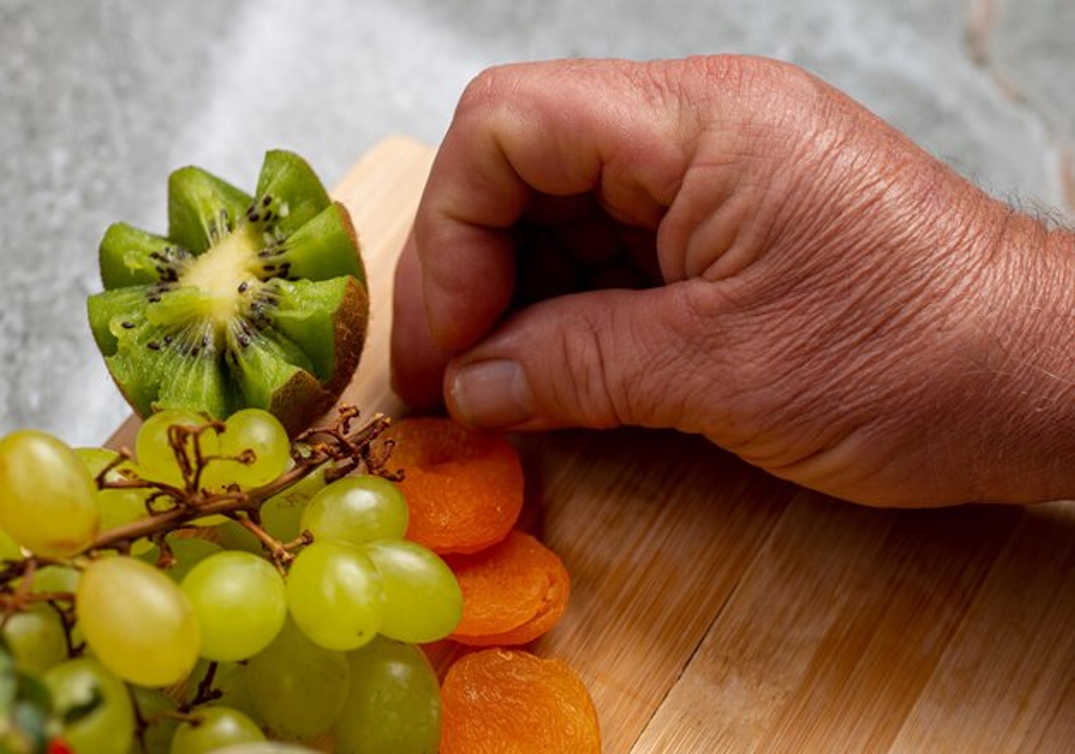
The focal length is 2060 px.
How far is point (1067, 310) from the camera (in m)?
0.365
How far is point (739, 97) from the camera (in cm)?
36.0
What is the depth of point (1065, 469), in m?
0.369
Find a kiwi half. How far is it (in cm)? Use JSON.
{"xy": [236, 299], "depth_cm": 37.7}
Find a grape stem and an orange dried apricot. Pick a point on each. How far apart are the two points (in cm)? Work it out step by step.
Grape stem: at (248, 500), depth ≈ 33.2 cm
Orange dried apricot: at (457, 483), depth ≈ 37.5 cm
Gap in the image plane ≈ 3.2 cm
Depth gap = 37.5 - 33.2 = 4.3 cm
Straight-line distance = sqrt(gap in the image plane^2 + depth gap^2) = sqrt(3.2^2 + 4.3^2) = 5.4 cm
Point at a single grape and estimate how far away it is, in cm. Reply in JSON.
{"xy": [138, 620], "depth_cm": 29.7}
